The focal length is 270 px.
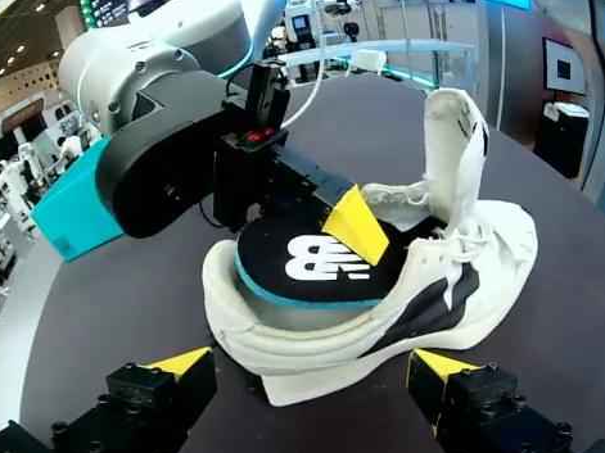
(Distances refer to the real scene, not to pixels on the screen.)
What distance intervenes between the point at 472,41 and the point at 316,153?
336.7 cm

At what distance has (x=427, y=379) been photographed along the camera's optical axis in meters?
0.080

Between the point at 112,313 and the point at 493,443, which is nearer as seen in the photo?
the point at 493,443

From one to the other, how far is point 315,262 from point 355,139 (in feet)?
1.289

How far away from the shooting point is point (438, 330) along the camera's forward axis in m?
0.157

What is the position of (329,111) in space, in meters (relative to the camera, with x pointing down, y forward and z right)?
(-0.285, 0.625, 0.063)

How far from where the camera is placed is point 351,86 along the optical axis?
0.792 meters

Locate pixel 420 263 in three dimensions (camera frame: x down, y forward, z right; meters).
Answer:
(0.018, 0.129, 0.061)

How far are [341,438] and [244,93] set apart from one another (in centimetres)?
24.1

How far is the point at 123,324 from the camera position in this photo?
265mm

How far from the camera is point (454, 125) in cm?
13.0

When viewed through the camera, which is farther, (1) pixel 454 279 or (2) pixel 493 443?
(1) pixel 454 279

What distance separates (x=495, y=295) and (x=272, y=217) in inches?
6.53

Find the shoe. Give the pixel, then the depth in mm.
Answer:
[445,282], 138 mm

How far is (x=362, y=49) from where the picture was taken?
167.4 centimetres

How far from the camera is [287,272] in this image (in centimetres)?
13.0

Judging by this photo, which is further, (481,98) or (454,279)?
(481,98)

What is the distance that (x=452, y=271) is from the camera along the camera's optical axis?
0.458ft
